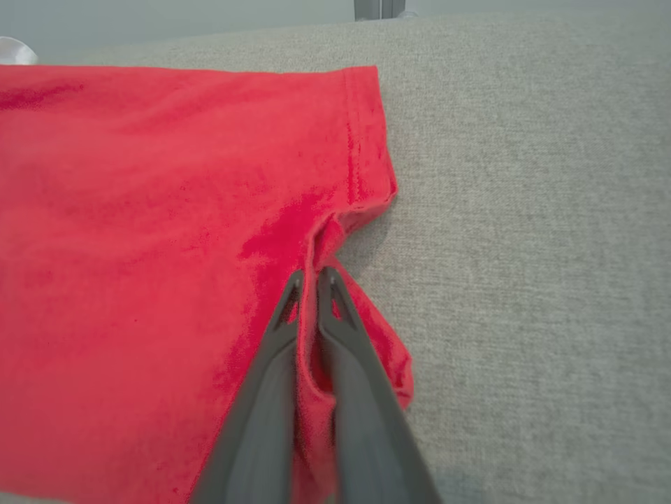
Report the depth value at the garment located at (100, 246). Answer in cm. 13.9 cm
Report the depth value at pixel (563, 487). Answer in cm. 9.6 cm
Report the depth value at pixel (103, 330). Answer in cm. 12.4 cm
Report the depth value at pixel (632, 328). Answer in cm. 11.6 cm
Report the depth value at pixel (581, 299). Answer in cm. 12.2 cm
Report the depth value at pixel (31, 421). Answer in cm. 10.7 cm
How far is pixel (581, 299) to the garment located at (100, 246)? Answer in cm. 18.6 cm
